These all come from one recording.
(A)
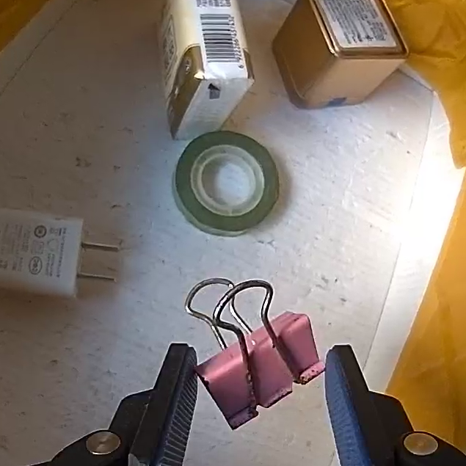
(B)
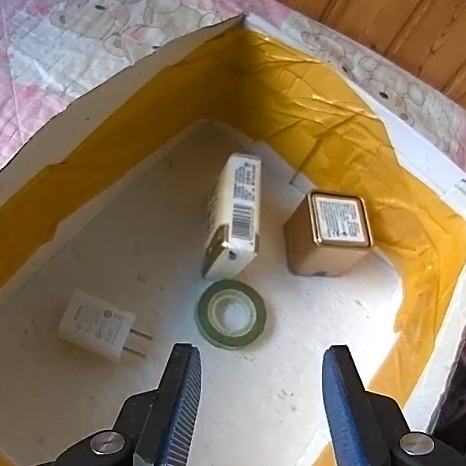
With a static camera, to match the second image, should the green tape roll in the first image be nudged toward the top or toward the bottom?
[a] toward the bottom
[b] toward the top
[a] toward the bottom
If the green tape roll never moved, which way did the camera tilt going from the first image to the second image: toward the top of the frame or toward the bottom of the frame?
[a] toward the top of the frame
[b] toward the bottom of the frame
[a] toward the top of the frame
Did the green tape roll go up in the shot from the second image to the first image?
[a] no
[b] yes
[b] yes
